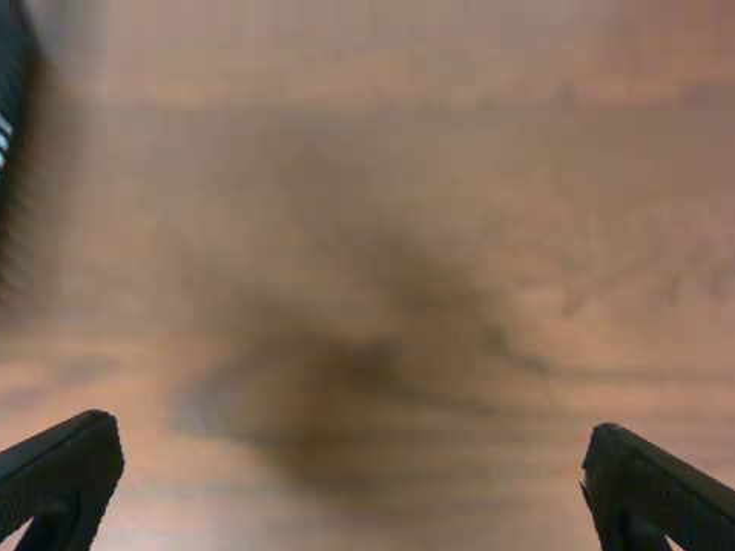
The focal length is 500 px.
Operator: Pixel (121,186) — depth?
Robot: 30.5cm
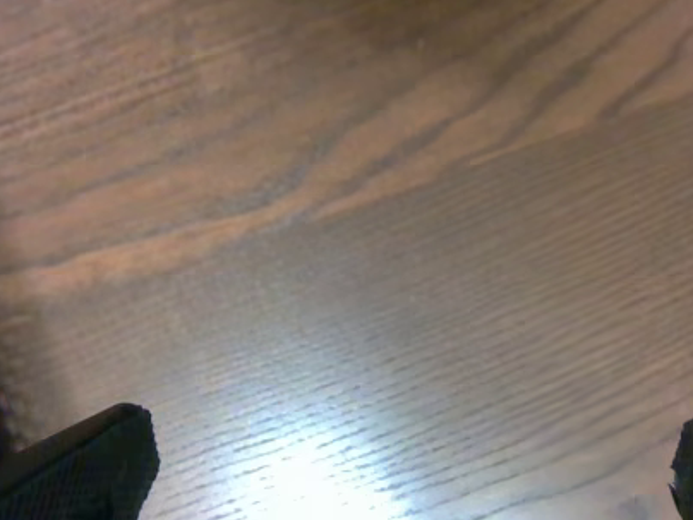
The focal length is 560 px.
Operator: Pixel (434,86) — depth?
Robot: 25.4cm
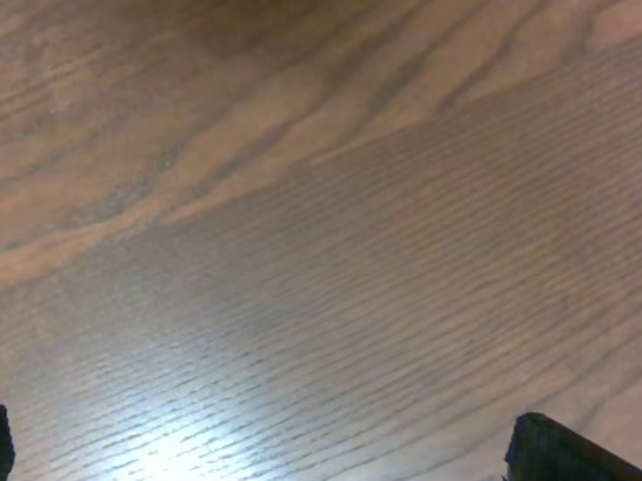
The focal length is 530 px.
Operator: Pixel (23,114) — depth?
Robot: 24.3cm
